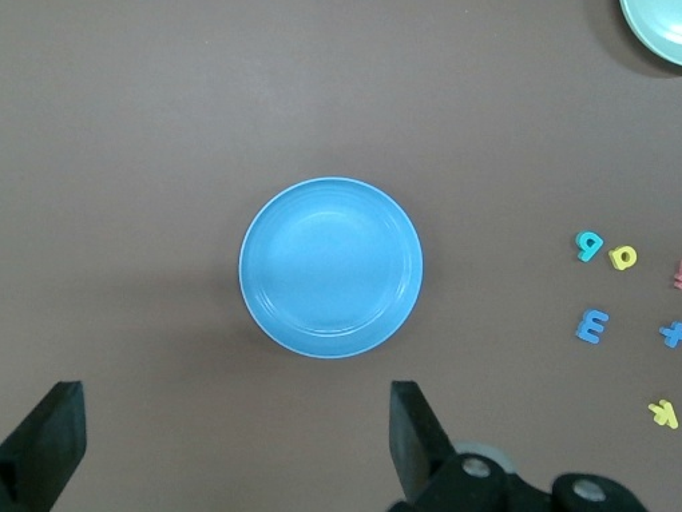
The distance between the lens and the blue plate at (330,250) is 0.572 metres.
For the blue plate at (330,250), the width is 0.195 metres.
